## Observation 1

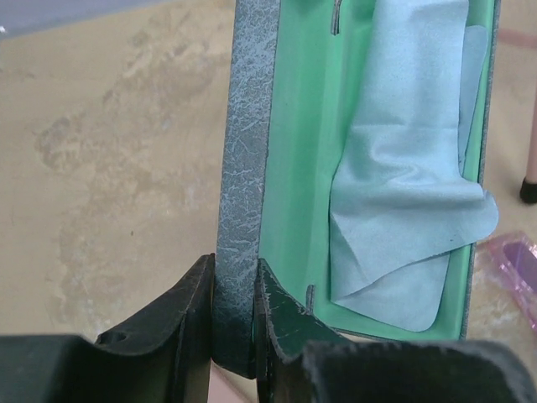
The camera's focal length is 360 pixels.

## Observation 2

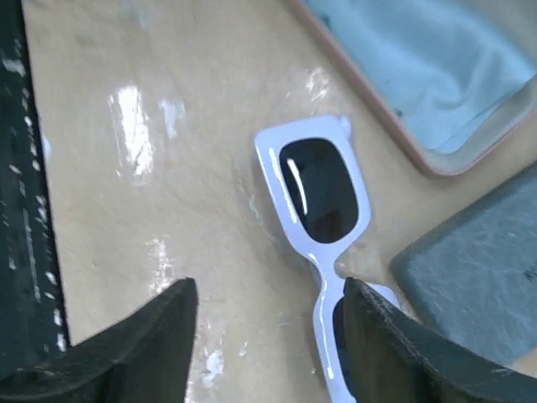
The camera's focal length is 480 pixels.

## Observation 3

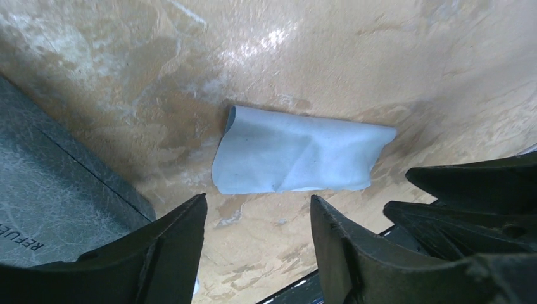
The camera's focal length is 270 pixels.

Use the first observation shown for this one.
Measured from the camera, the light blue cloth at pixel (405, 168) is 16 cm away.
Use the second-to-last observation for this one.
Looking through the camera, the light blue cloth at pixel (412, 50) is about 24 cm away.
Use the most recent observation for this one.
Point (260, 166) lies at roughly 18 cm from the camera.
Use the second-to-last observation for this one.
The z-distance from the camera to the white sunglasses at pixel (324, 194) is 22 cm.
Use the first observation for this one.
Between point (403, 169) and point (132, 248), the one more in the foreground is point (403, 169).
